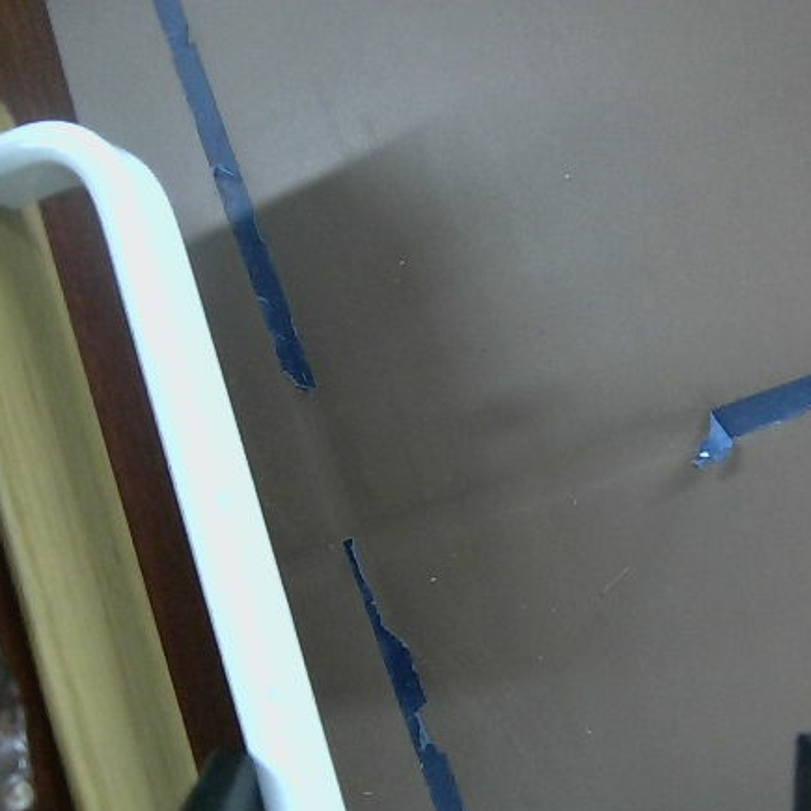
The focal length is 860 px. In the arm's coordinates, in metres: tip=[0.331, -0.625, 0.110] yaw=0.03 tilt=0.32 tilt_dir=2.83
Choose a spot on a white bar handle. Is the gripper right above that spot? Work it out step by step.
White bar handle: pixel (28, 163)
Where the gripper would land: (608, 642)
Gap right in the image ≈ -0.086 m
Gap up in the image ≈ 0.113 m
Image right, in the arm's axes = (cos(yaw), sin(yaw)) = (cos(0.03), sin(0.03)) = (1.000, 0.030)
Image up, in the arm's axes = (-sin(yaw), cos(yaw)) = (-0.030, 1.000)
Move = gap right × image right + gap up × image up = -0.086 × (1.000, 0.030) + 0.113 × (-0.030, 1.000) = (-0.089, 0.110) m
New position = tip + move = (0.331, -0.625) + (-0.089, 0.110) = (0.242, -0.515) m
Distance to move = √((-0.089)² + 0.110²) = 0.141 m
Lined up (within 0.02 m)? 0.141 ≥ 0.02, so no
